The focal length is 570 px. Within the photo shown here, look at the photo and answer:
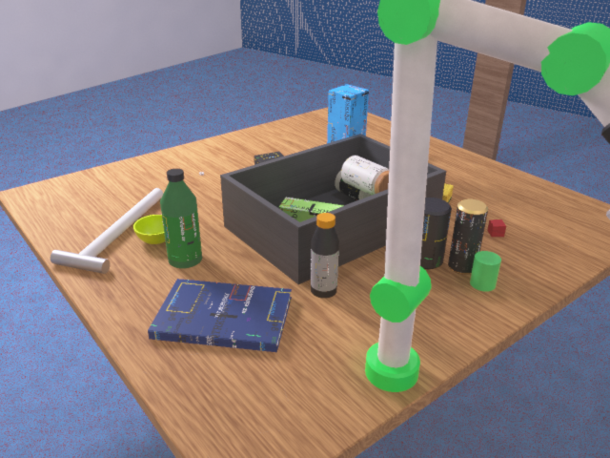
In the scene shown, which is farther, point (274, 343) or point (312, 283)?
point (312, 283)

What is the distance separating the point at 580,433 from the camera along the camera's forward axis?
4.938 feet

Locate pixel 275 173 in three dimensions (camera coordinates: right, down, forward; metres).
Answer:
(-0.062, -0.119, 1.216)

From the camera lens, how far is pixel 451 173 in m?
1.442

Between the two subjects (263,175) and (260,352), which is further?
(263,175)

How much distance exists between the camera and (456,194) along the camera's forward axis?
1342mm

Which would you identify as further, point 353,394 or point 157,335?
point 157,335

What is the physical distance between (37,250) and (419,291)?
2.539ft

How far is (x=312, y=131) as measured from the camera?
168.9 cm

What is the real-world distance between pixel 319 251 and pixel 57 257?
0.497 meters

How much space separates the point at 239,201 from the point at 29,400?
3.152 feet

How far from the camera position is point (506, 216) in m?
1.252

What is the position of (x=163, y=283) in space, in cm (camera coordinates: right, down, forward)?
(-25.5, 9.9, 102.7)

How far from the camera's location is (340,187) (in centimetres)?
130.2

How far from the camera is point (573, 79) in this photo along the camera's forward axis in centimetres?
55.0

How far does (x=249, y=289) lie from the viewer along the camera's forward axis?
0.985m

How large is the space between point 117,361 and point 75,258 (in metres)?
0.281
